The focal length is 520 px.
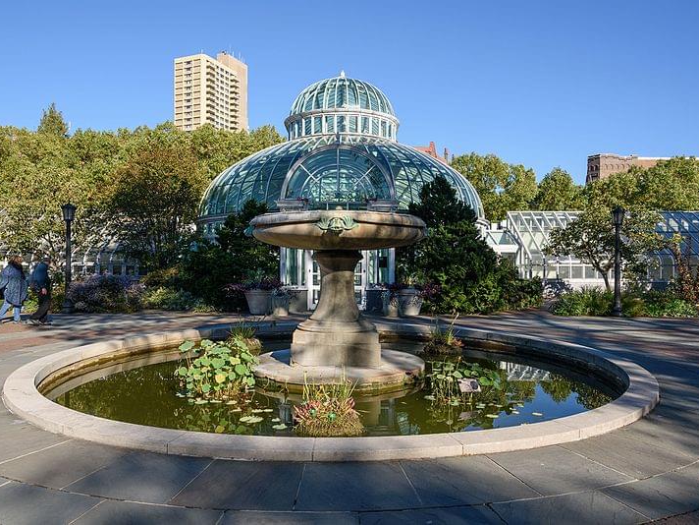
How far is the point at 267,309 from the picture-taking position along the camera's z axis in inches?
683

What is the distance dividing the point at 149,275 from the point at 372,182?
9582 millimetres

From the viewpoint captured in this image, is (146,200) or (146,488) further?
(146,200)

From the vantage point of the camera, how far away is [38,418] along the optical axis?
201 inches

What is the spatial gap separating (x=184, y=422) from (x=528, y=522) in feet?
12.6

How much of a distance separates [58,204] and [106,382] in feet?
64.2

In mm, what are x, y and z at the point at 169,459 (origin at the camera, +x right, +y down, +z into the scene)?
(-1463, 1599, 4260)

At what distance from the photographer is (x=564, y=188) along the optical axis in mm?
49577

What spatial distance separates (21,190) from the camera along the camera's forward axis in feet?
79.3

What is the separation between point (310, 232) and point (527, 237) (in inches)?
1112

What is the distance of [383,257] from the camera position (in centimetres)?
2009

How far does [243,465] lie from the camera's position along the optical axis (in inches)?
163

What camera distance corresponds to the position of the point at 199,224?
1027 inches

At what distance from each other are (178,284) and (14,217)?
31.5 ft

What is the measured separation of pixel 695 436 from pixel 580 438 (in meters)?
1.15

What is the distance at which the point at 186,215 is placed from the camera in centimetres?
2533

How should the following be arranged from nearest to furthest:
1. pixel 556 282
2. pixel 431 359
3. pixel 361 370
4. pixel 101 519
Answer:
pixel 101 519, pixel 361 370, pixel 431 359, pixel 556 282

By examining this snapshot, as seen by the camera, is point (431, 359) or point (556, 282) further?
point (556, 282)

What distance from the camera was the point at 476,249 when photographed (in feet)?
61.3

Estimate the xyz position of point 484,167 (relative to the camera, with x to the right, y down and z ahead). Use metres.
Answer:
(12.87, -9.03, 49.86)

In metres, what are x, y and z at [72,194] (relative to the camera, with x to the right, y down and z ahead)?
(-12.96, -3.19, 24.52)

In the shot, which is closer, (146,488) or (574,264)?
(146,488)

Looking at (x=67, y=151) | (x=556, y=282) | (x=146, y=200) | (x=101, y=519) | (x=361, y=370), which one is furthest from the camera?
(x=67, y=151)
